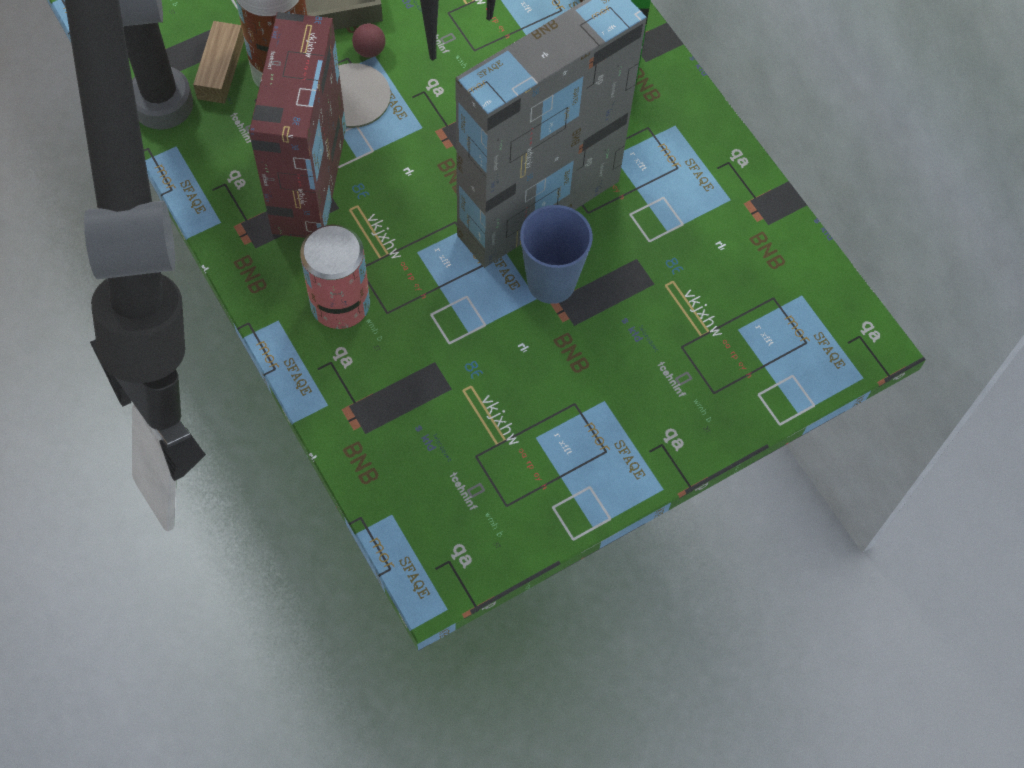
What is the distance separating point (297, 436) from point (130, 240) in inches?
20.64

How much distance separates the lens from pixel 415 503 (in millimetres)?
1609

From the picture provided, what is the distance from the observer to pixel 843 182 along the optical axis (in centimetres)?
202.6

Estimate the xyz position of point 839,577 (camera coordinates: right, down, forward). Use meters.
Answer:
(0.542, 0.320, 2.530)

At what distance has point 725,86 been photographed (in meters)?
2.20

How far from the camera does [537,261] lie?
1.62 meters

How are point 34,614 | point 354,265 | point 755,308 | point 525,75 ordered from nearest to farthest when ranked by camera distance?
point 525,75 < point 354,265 < point 755,308 < point 34,614

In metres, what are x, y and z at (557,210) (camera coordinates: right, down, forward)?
(0.049, -0.187, 1.649)

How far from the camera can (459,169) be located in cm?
161.1

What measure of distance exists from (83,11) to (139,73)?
53.6 centimetres

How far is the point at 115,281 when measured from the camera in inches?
46.94

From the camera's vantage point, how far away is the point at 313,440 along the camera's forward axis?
5.366 feet

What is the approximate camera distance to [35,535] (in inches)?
99.29

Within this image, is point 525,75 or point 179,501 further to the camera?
point 179,501

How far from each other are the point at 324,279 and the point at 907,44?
0.72 m

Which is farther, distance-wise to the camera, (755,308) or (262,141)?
(755,308)

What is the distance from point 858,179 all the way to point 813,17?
0.22 metres

